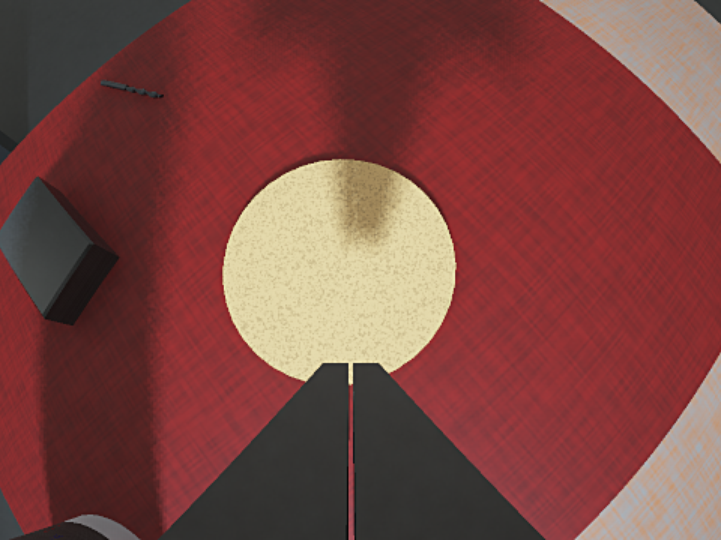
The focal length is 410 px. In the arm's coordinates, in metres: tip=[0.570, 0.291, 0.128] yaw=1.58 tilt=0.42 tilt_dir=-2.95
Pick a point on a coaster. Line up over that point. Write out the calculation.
Coaster: at (338, 269)
Spot straight below the gripper: (360, 385)
Offset right in the image ≈ -0.009 m
Offset up in the image ≈ 0.043 m
Image right, in the arm's axes = (cos(yaw), sin(yaw)) = (cos(1.58), sin(1.58)) = (-0.009, 1.000)
Image up, in the arm's axes = (-sin(yaw), cos(yaw)) = (-1.000, -0.009)
Move = offset right · image right + offset up · image up = -0.009 · (-0.009, 1.000) + 0.043 · (-1.000, -0.009) = (-0.043, -0.009) m
New position = tip + move = (0.570, 0.291) + (-0.043, -0.009) = (0.527, 0.282) m
Length of the move = √((-0.043)² + (-0.009)²) = 0.044 m
Lined up before moving (within 0.02 m)? 0.044 ≥ 0.02, so no
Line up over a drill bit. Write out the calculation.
Drill bit: at (129, 89)
Spot straight below the gripper: (360, 385)
Offset right in the image ≈ -0.128 m
Offset up in the image ≈ 0.151 m
Image right, in the arm's axes = (cos(yaw), sin(yaw)) = (cos(1.58), sin(1.58)) = (-0.009, 1.000)
Image up, in the arm's axes = (-sin(yaw), cos(yaw)) = (-1.000, -0.009)
Move = offset right · image right + offset up · image up = -0.128 · (-0.009, 1.000) + 0.151 · (-1.000, -0.009) = (-0.150, -0.129) m
New position = tip + move = (0.570, 0.291) + (-0.150, -0.129) = (0.420, 0.162) m
Length of the move = √((-0.150)² + (-0.129)²) = 0.198 m
Lined up before moving (within 0.02 m)? 0.198 ≥ 0.02, so no
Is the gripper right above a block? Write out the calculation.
Block: at (54, 252)
Spot straight below the gripper: (360, 385)
Offset right in the image ≈ -0.132 m
Offset up in the image ≈ 0.048 m
Image right, in the arm's axes = (cos(yaw), sin(yaw)) = (cos(1.58), sin(1.58)) = (-0.009, 1.000)
Image up, in the arm's axes = (-sin(yaw), cos(yaw)) = (-1.000, -0.009)
Move = offset right · image right + offset up · image up = -0.132 · (-0.009, 1.000) + 0.048 · (-1.000, -0.009) = (-0.047, -0.132) m
New position = tip + move = (0.570, 0.291) + (-0.047, -0.132) = (0.523, 0.159) m
Length of the move = √((-0.047)² + (-0.132)²) = 0.140 m
Lined up (within 0.02 m)? 0.140 ≥ 0.02, so no
